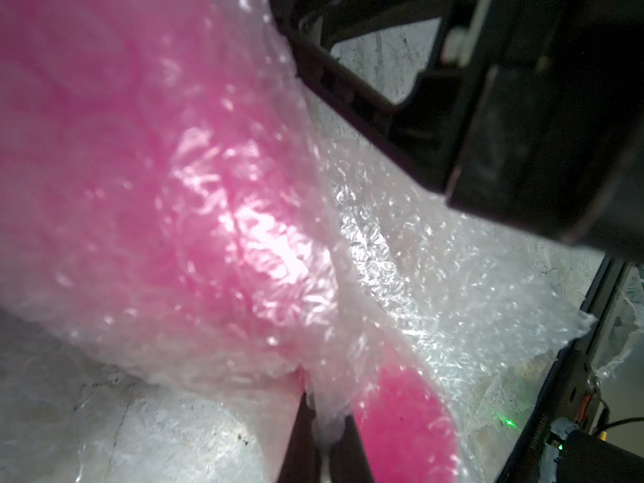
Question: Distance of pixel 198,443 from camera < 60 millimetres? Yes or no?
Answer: no

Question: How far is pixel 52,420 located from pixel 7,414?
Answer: roughly 14 millimetres

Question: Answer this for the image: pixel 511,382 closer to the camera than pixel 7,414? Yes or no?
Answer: no

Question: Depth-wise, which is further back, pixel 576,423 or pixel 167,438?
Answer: pixel 576,423

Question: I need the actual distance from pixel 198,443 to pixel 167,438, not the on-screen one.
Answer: roughly 14 millimetres

